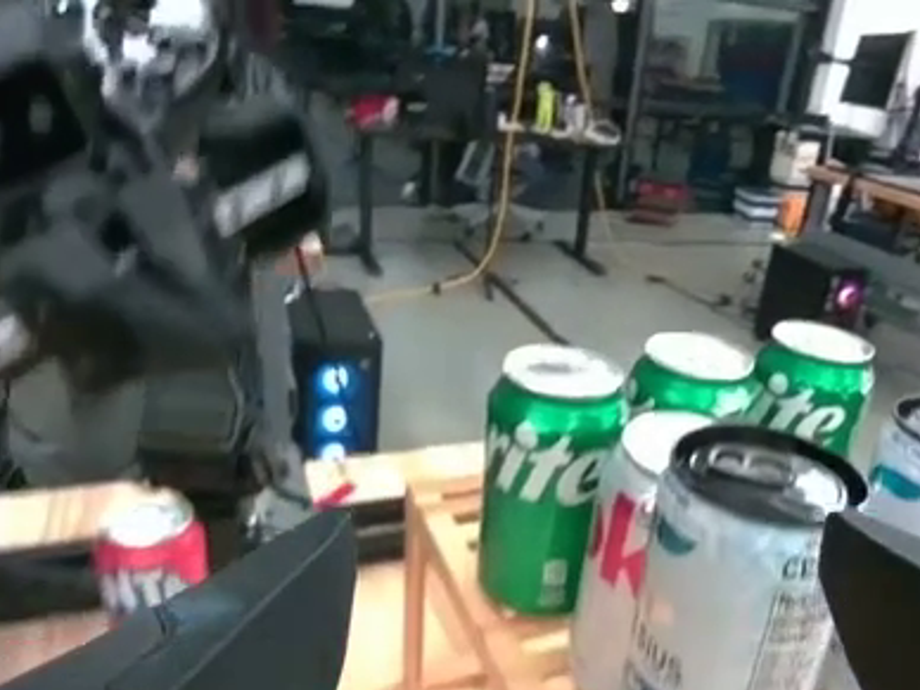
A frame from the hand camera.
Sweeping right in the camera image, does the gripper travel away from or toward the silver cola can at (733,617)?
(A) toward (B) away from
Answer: A
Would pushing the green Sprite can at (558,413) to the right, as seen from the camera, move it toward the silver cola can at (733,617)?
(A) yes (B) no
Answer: A
